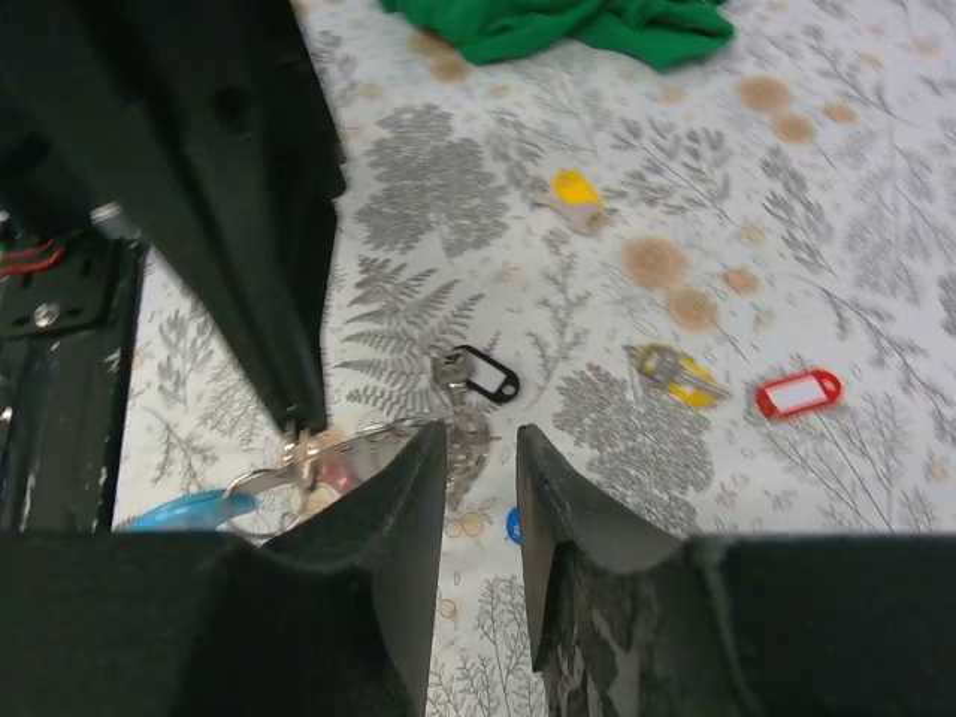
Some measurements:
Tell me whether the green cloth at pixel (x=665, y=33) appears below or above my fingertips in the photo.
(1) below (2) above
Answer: (2)
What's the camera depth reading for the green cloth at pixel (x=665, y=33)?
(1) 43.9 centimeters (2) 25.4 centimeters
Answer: (1)
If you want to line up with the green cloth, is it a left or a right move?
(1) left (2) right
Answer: (2)
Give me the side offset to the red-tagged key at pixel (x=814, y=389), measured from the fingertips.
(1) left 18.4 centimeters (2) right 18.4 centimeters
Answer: (2)
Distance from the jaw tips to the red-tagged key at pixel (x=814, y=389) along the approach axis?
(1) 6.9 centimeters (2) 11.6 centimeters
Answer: (2)
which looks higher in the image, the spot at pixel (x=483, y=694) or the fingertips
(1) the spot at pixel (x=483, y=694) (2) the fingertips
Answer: (2)
